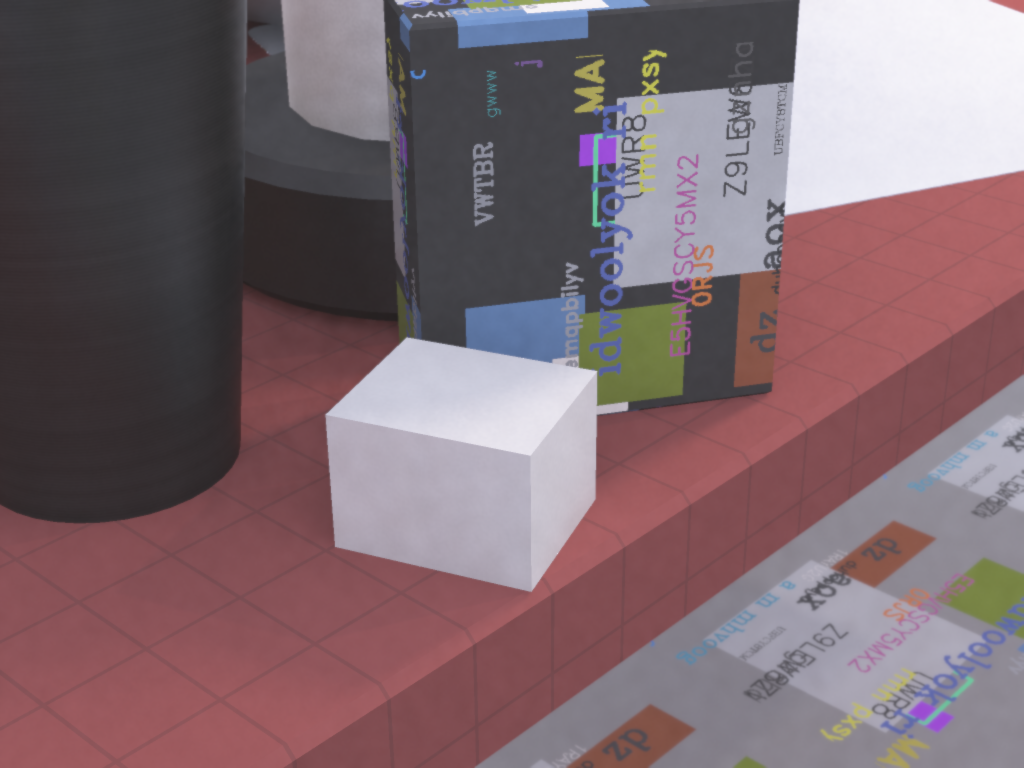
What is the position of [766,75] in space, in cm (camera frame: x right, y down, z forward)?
(4.8, -5.8, 30.7)

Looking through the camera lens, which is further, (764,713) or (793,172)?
(764,713)

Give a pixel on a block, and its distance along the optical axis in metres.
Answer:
(464, 461), 0.272 metres

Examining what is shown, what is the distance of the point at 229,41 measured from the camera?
274 millimetres

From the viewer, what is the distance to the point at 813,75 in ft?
1.75

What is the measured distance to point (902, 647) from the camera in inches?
58.97

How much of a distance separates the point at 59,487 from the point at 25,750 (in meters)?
0.06

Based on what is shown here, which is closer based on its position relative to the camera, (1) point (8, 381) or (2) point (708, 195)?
(1) point (8, 381)

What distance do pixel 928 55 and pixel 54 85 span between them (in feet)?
1.21

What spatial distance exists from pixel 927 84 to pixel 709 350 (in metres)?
0.23

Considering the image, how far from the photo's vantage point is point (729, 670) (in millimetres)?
1471

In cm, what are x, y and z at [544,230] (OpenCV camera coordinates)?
(0.6, -2.9, 31.0)

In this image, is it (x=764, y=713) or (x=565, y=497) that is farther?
(x=764, y=713)

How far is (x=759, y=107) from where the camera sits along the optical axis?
31.0 centimetres

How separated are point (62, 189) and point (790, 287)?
0.610ft

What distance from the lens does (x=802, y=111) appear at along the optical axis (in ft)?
1.64

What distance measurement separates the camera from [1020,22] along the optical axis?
0.58m

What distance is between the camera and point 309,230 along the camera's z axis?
36.4cm
